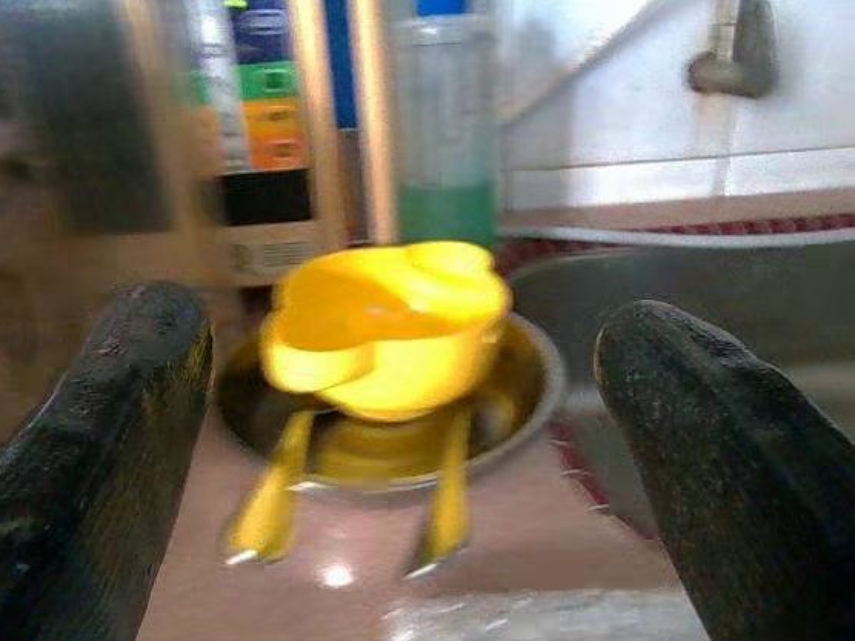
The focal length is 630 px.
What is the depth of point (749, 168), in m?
0.557
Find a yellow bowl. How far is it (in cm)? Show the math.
Location: (379, 343)
Endpoints: (259, 347), (503, 322)
Size in pixels = √((503 − 259)² + (347 − 322)²) = 245 px
Physical size ≈ 10.6 cm
Depth = focal length × physical size ÷ size in pixels = 630 × 10.6 ÷ 245 = 27.3 cm
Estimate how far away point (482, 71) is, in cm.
34.1
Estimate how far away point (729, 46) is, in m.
0.475
